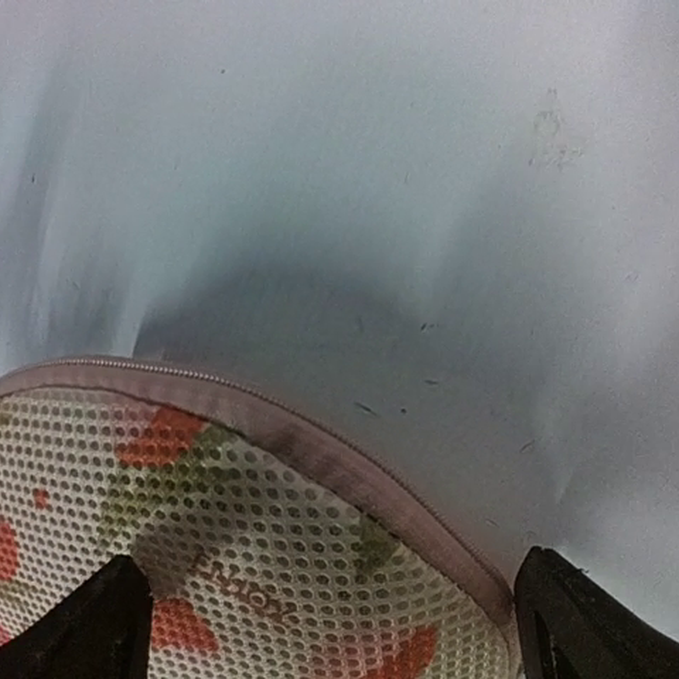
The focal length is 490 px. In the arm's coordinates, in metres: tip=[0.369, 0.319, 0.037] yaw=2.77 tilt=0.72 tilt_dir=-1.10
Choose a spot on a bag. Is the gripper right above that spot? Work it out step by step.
Bag: at (293, 562)
Spot straight below the gripper: (335, 583)
Offset right in the picture ≈ -0.005 m
Offset up in the picture ≈ 0.007 m
Picture right, in the arm's axes = (cos(yaw), sin(yaw)) = (cos(2.77), sin(2.77)) = (-0.932, 0.363)
Picture up, in the arm's axes = (-sin(yaw), cos(yaw)) = (-0.363, -0.932)
Move = offset right × picture right + offset up × picture up = -0.005 × (-0.932, 0.363) + 0.007 × (-0.363, -0.932) = (0.002, -0.008) m
Target = tip + move = (0.369, 0.319) + (0.002, -0.008) = (0.371, 0.311) m
Distance to move = √(0.002² + (-0.008)²) = 0.008 m
Lined up (within 0.02 m)? 0.008 < 0.02, so yes
